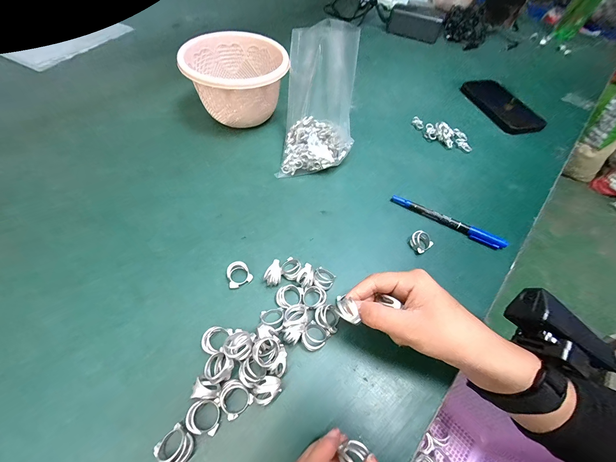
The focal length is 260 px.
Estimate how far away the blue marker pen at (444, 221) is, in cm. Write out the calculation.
Edge pixels: (390, 198), (505, 247)
Physical size parallel to the image plane ≈ 15.8 cm
Size in the image = √((505 − 390)² + (247 − 198)²) = 125 px
Distance = focal length × physical size ÷ size in the image = 260 × 15.8 ÷ 125 = 32.9 cm
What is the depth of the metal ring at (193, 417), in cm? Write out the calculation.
Edge pixels: (202, 399), (202, 434)
Physical size parallel to the image plane ≈ 2.7 cm
Size in the image = 434 − 399 = 35 px
Distance = focal length × physical size ÷ size in the image = 260 × 2.7 ÷ 35 = 20.1 cm
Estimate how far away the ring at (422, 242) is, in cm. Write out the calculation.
Edge pixels: (413, 232), (427, 250)
Physical size parallel to the image plane ≈ 2.7 cm
Size in the image = √((427 − 413)² + (250 − 232)²) = 23 px
Distance = focal length × physical size ÷ size in the image = 260 × 2.7 ÷ 23 = 30.5 cm
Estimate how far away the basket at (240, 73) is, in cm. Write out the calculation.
Edge pixels: (177, 65), (290, 65)
Physical size parallel to the image plane ≈ 17.3 cm
Size in the image = 290 − 177 = 113 px
Distance = focal length × physical size ÷ size in the image = 260 × 17.3 ÷ 113 = 39.8 cm
